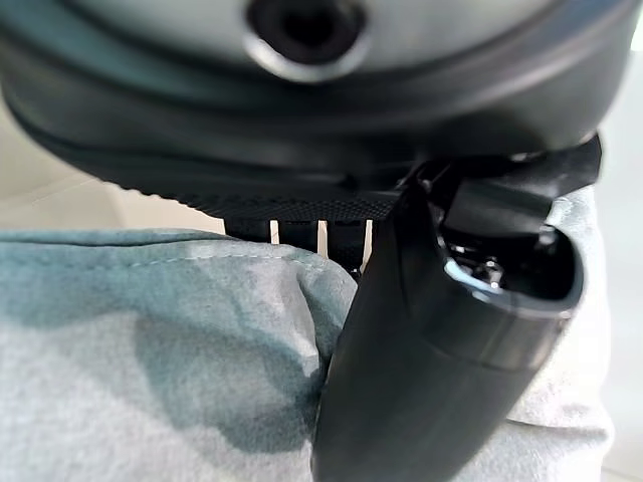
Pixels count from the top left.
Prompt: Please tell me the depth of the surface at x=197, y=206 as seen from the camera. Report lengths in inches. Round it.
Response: 3 in

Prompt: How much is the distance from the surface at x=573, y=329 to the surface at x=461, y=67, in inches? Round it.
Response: 4 in

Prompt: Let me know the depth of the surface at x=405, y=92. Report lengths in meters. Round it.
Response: 0.05 m

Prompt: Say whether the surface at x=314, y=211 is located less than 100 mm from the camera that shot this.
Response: yes

